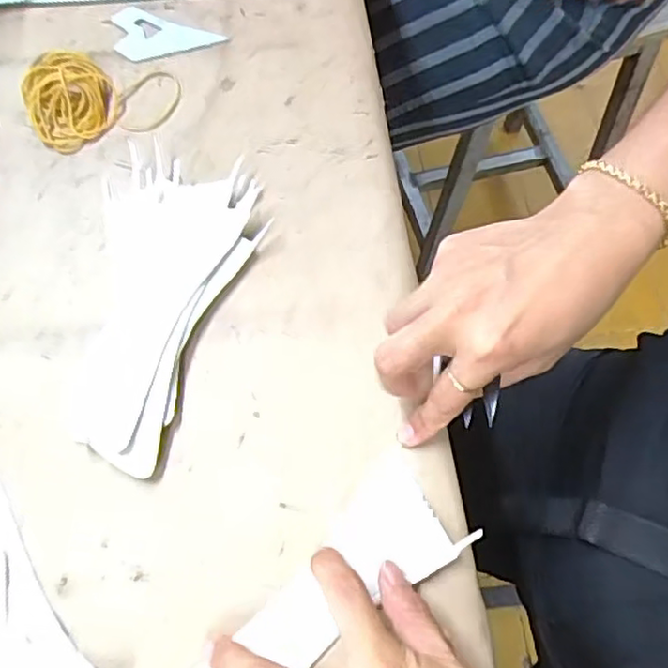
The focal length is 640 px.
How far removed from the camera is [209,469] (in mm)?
346

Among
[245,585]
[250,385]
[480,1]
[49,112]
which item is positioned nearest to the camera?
[245,585]

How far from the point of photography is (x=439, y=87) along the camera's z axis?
69.2 cm

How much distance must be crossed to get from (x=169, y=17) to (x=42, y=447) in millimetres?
323

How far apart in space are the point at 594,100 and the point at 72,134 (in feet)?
3.810

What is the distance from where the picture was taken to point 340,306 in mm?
383

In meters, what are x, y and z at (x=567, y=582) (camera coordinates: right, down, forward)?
(0.137, 0.146, 0.378)

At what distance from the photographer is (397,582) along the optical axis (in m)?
0.301

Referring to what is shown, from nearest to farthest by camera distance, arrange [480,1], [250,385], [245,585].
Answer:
1. [245,585]
2. [250,385]
3. [480,1]

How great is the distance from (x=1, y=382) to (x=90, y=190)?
0.134 m

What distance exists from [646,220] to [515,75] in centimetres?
44.6

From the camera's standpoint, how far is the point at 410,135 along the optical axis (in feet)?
2.477

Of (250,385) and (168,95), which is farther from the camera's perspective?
(168,95)

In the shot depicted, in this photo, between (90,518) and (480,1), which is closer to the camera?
(90,518)

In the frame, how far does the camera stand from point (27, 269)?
15.41 inches

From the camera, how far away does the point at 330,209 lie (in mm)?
412

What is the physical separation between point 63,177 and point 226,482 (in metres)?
0.229

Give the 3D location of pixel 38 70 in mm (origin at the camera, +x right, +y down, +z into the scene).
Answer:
(-198, -176, 430)

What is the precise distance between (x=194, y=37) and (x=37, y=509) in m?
0.337

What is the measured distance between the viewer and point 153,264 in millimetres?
381

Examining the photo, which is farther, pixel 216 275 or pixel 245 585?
pixel 216 275

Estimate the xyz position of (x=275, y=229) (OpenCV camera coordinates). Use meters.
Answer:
(-0.037, -0.066, 0.405)

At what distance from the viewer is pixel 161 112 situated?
440 millimetres
